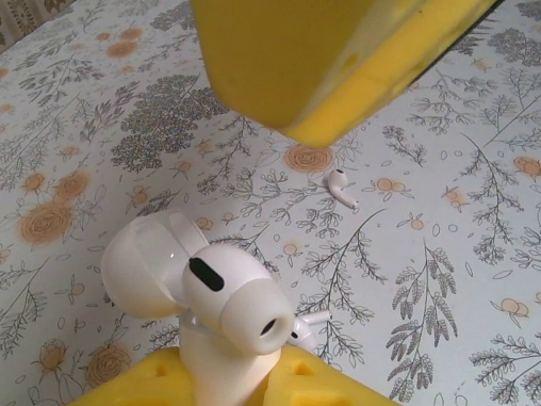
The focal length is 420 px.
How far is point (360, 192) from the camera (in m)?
0.312
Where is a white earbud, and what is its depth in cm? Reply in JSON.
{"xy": [337, 179], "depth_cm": 31.4}
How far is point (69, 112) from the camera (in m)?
0.435
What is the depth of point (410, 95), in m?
0.380
